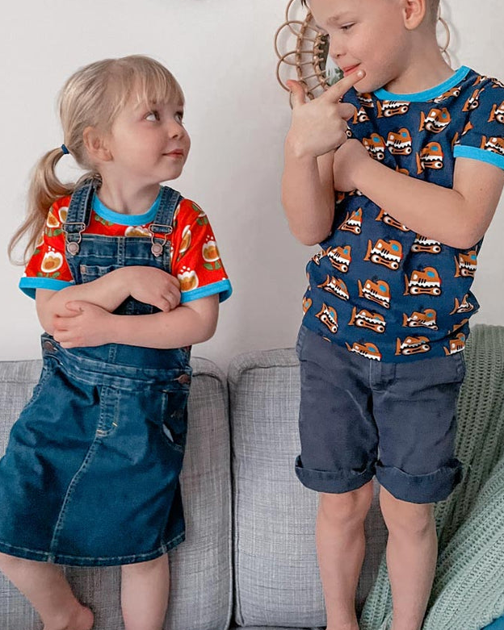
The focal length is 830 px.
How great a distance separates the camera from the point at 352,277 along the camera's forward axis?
1286 millimetres

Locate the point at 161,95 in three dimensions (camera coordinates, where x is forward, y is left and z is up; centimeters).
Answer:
(135, 15, 36)

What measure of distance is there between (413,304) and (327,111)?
319mm

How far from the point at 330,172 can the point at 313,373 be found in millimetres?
334

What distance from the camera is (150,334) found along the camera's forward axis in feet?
4.43

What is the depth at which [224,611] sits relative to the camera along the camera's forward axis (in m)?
1.58

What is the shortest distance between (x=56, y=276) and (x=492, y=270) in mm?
1056

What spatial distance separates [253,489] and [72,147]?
71cm

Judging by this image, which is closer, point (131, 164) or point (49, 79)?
point (131, 164)

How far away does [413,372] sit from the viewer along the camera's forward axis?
50.9 inches

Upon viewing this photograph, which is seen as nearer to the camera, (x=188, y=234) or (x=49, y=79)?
(x=188, y=234)

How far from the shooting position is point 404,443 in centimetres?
132

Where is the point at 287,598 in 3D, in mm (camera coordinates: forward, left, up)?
(1566, -66, -533)

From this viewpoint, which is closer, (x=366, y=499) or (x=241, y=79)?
(x=366, y=499)

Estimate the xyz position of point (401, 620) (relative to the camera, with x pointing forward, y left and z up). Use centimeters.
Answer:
(141, -25, -52)

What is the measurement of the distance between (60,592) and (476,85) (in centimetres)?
108

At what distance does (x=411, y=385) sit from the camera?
1292 millimetres

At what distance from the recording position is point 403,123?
126cm

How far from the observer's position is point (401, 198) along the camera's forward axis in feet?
3.87

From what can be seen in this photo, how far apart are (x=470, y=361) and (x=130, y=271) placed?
2.23 feet

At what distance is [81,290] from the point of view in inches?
53.4
